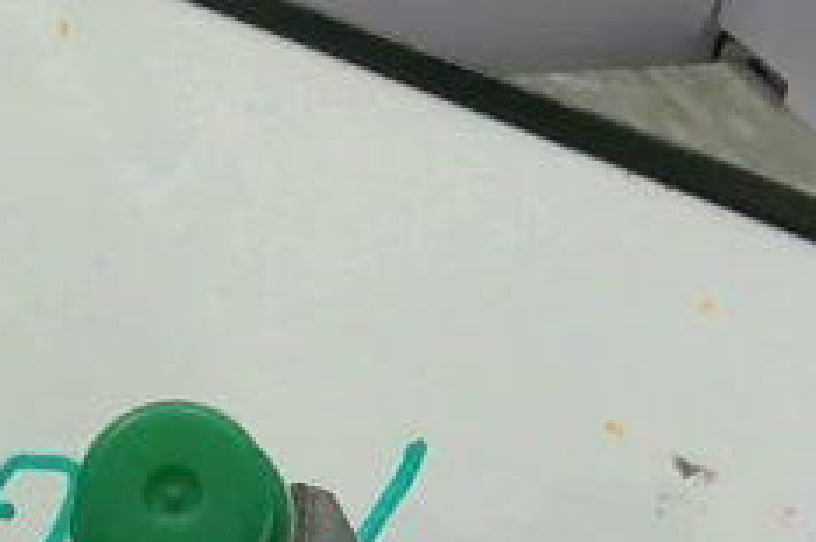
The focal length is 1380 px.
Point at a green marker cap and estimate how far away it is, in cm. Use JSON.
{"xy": [180, 515], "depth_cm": 9.4}
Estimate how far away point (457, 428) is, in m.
0.19
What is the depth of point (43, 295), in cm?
20.4
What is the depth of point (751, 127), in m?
0.65
